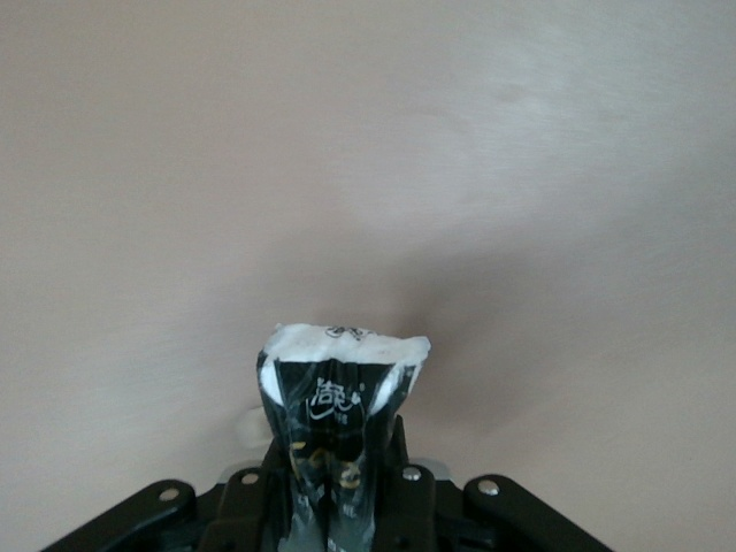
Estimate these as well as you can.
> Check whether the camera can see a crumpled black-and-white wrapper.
Yes.
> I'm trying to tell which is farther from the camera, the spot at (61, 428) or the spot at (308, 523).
The spot at (61, 428).
